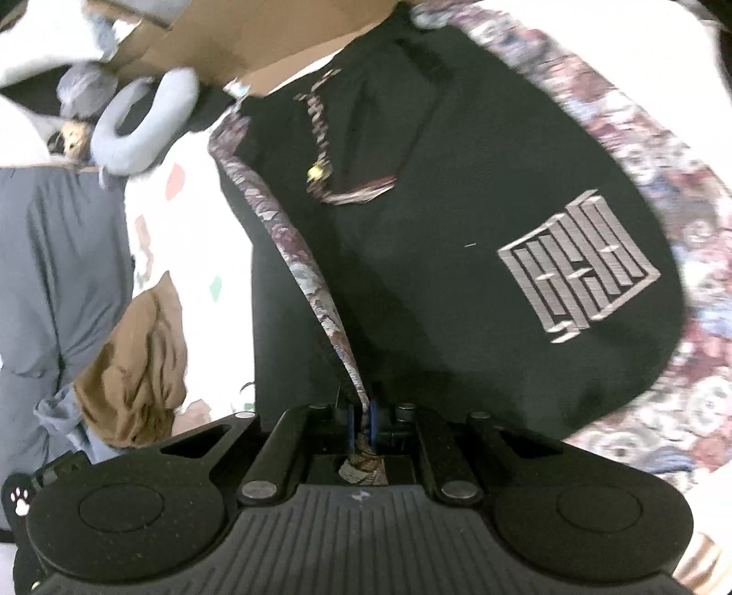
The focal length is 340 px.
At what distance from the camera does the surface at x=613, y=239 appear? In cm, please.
16.2 cm
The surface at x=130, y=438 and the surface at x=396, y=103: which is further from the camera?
The surface at x=130, y=438
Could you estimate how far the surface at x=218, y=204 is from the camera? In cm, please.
43.5 cm
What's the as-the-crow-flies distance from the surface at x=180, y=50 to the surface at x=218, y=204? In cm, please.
39.4 cm
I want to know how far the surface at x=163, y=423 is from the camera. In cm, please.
47.5 cm
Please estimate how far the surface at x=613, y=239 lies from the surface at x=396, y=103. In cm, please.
21.3 cm
